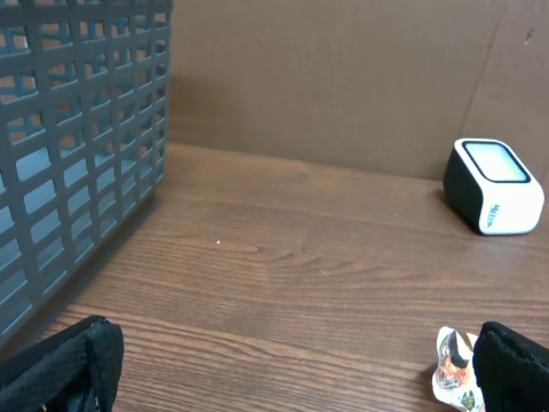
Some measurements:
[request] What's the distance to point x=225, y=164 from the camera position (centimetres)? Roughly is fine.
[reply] 59 centimetres
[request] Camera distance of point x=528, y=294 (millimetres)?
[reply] 365 millimetres
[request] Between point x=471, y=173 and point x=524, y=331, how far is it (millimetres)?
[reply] 204 millimetres
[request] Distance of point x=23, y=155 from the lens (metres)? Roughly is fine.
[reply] 0.21 metres
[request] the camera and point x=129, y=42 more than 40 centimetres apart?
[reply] nope
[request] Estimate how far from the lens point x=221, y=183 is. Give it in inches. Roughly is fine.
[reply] 21 inches
